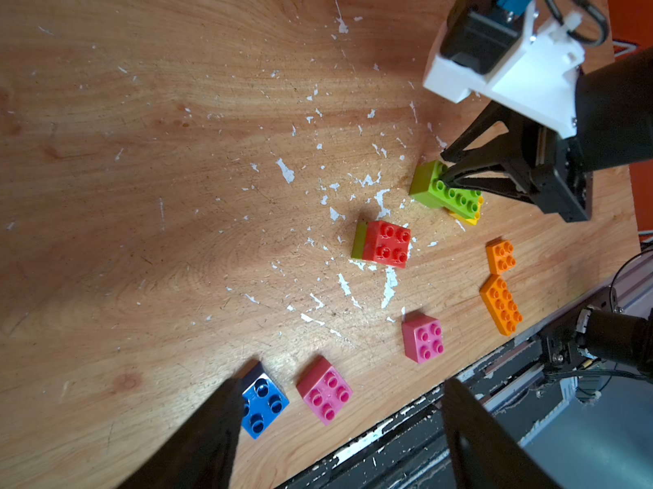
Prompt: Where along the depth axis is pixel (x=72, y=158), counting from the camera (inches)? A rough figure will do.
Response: 7in

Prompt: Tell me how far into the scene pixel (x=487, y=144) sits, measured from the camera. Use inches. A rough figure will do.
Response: 8in

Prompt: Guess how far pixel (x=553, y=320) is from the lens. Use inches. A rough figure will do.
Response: 15in

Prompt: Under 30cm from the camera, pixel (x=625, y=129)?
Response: yep

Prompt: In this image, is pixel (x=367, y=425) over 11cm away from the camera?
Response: yep

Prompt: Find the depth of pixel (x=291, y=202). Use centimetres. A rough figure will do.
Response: 23cm

